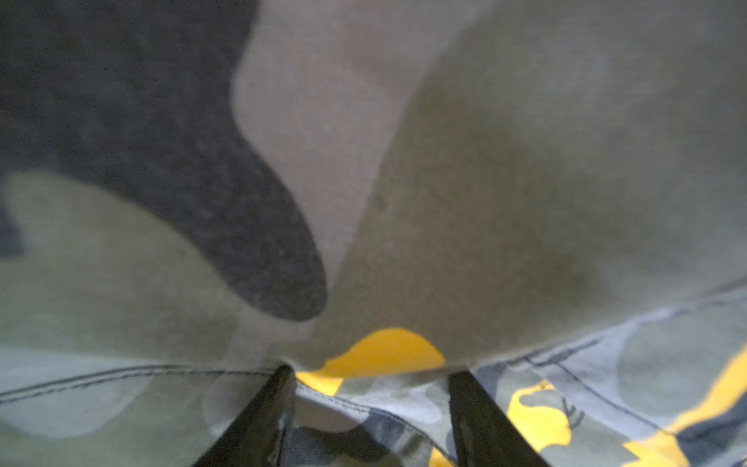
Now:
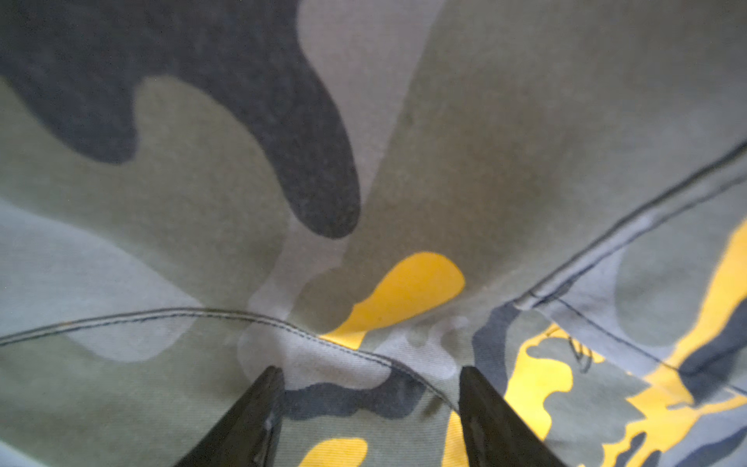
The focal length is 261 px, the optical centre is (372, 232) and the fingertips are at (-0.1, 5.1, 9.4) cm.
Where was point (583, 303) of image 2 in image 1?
[581, 370]
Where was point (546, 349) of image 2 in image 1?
[540, 398]
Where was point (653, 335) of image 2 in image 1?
[656, 407]
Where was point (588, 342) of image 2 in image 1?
[583, 406]
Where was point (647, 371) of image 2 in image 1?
[643, 435]
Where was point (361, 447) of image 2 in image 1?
out of view
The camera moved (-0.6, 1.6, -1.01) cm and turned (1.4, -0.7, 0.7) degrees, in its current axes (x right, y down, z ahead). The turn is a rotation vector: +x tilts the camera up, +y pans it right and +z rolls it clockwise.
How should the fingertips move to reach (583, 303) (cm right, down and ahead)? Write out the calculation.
Match in image 1: (581, 370)
Lens distortion: small
Without the rotation = (581, 370) rotated by (-1.4, 0.7, -0.7) degrees = (591, 377)
Disparity in y = 377 - 303 = 74 px
Pixels from centre = 377 - 232 = 145 px
Depth = (focal length * move down - pixels from centre * move ahead) / disparity = (261 * 1.6 - 145 * (-1.01)) / 74 = (417.6 - (-146.45)) / 74 = 564.05 / 74 = 7.6 cm
Right of the camera = (x - centre x) * depth / focal length = (583 - 372) * 7.6 / 261 = 6.1 cm
Down from the camera = (y - centre y) * depth / focal length = (303 - 232) * 7.6 / 261 = 2.1 cm
From the fingertips = (right, down, depth) - fingertips = (6.1, 2.1, 7.6) - (-0.1, 5.1, 9.4) = (6.2, -3.0, -1.8) cm
Between the fingers? no
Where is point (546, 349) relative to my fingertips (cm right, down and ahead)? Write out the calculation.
Match in image 1: (540, 398)
Lens distortion: small
Without the rotation = (540, 398) rotated by (-1.4, 0.7, -0.7) degrees = (549, 406)
Disparity in y = 406 - 349 = 57 px
Pixels from centre = 406 - 232 = 174 px
Depth = (focal length * move down - pixels from centre * move ahead) / disparity = (261 * 1.6 - 174 * (-1.01)) / 57 = (417.6 - (-175.74)) / 57 = 593.34 / 57 = 10.4 cm
Right of the camera: about 6.9 cm
Down from the camera: about 4.4 cm
From the fingertips = (right, down, depth) - fingertips = (6.9, 4.4, 10.4) - (-0.1, 5.1, 9.4) = (7.0, -0.7, 1.0) cm
Between the fingers? no
